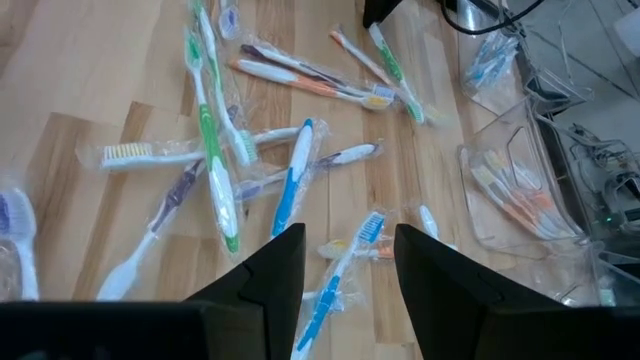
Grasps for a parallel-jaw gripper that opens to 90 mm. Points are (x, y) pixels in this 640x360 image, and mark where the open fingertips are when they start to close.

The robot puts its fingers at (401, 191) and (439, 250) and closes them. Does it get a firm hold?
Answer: Yes

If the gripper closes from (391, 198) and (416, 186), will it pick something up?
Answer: No

